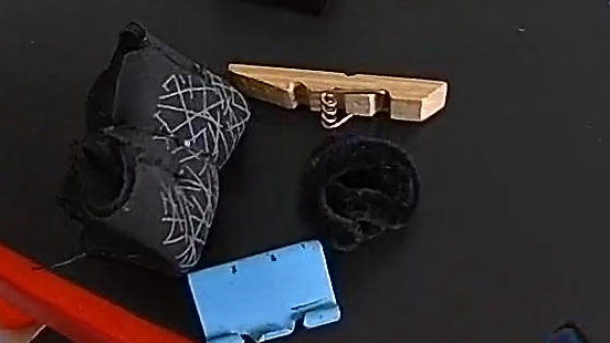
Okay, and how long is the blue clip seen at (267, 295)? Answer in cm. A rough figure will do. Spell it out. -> Three centimetres.
